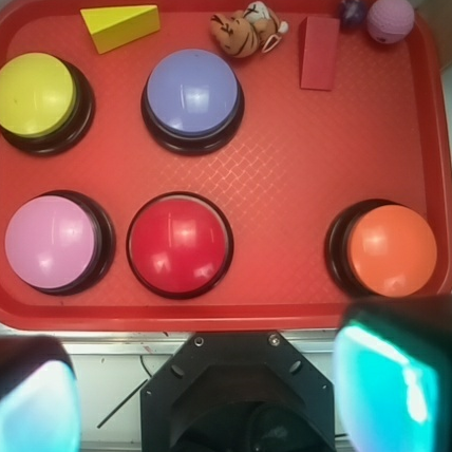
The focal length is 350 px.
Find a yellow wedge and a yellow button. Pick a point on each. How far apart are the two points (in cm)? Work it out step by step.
Yellow wedge: pixel (120, 25), depth ≈ 28.4 cm
Yellow button: pixel (38, 100), depth ≈ 27.1 cm
Gap across the image ≈ 9.2 cm
Depth gap = 28.4 − 27.1 = 1.3 cm
Straight-line distance = √(gap across the image² + depth gap²) = √(9.2² + 1.3²) = 9.3 cm
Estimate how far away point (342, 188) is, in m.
0.299
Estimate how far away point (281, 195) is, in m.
0.297
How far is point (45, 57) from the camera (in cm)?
27.5
